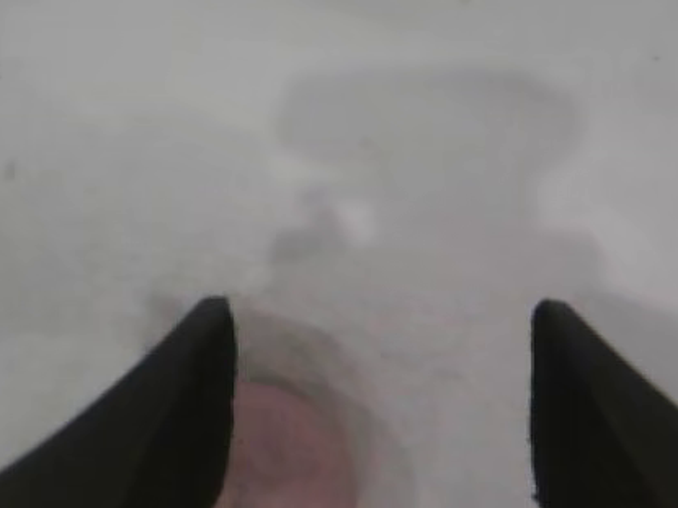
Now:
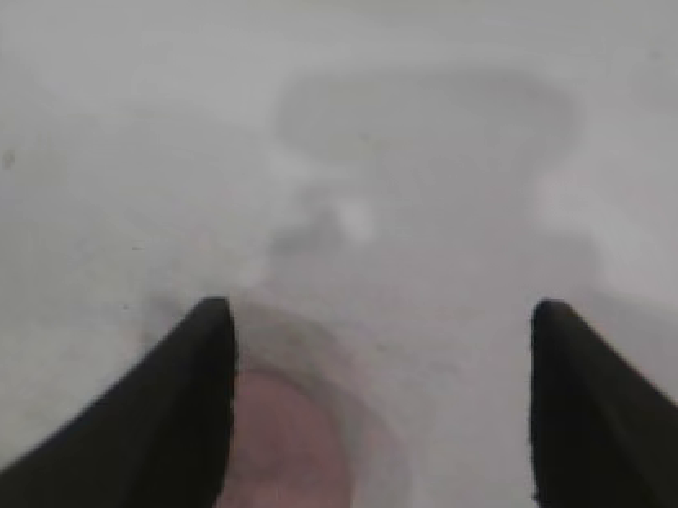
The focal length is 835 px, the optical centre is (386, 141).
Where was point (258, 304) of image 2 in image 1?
[262, 313]
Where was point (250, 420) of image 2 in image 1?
[253, 427]
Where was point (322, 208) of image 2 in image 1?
[323, 213]
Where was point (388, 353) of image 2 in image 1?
[390, 358]
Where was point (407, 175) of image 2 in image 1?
[407, 179]
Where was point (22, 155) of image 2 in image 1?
[22, 165]
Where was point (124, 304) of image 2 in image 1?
[126, 313]
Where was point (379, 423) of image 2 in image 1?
[383, 429]
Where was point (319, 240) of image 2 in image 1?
[320, 246]
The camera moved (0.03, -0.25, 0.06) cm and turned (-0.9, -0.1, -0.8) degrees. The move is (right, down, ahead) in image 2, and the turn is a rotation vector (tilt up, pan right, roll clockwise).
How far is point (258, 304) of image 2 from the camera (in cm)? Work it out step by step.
Same point in image 1: (262, 313)
Lens distortion: small
Without the rotation = (262, 313) rotated by (0.9, 0.1, 0.8) degrees = (262, 298)
Shift in y = 298 - 304 = -6 px, too small to triangulate
Depth ~ 23.8 cm
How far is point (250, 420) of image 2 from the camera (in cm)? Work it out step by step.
Same point in image 1: (253, 427)
Lens distortion: small
Without the rotation = (253, 427) rotated by (0.9, 0.1, 0.8) degrees = (251, 410)
Shift in y = 410 - 420 = -10 px
Pixels from centre = 410 - 141 = 269 px
Depth = (focal length * move down - pixels from centre * move ahead) / shift = (835 * (-0.25) - 269 * 0.06) / (-10) = (-208.75 - 16.14) / (-10) = -224.89 / (-10) = 22.5 cm
